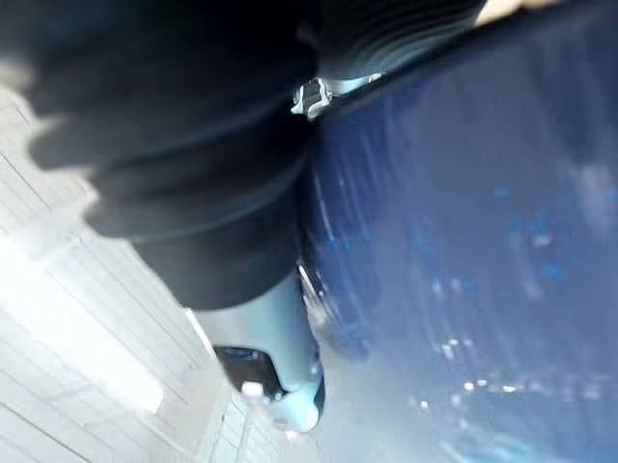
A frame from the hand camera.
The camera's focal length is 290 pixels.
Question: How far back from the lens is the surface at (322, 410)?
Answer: 4.2 inches

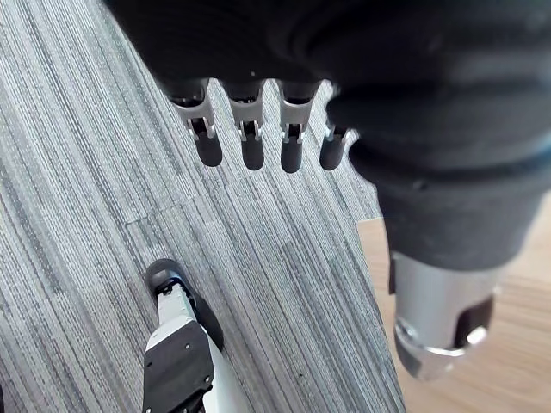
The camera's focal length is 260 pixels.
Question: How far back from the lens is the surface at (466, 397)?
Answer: 14.1 inches

